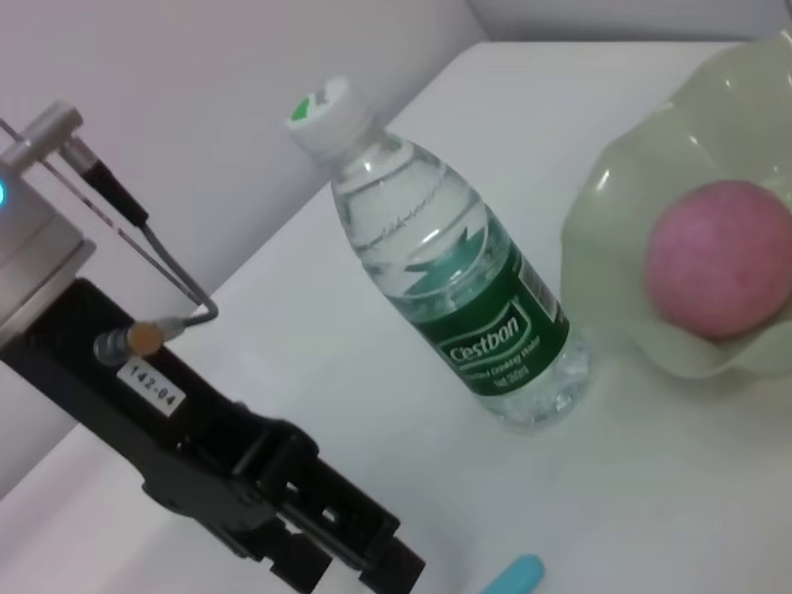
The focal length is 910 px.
> The bottle: how long?
Somewhere around 0.178 m.
> Please work out how wide the bottle is.
Around 0.058 m across.
> How far is the bottle from where the picture was taken?
The bottle sits about 0.375 m away.
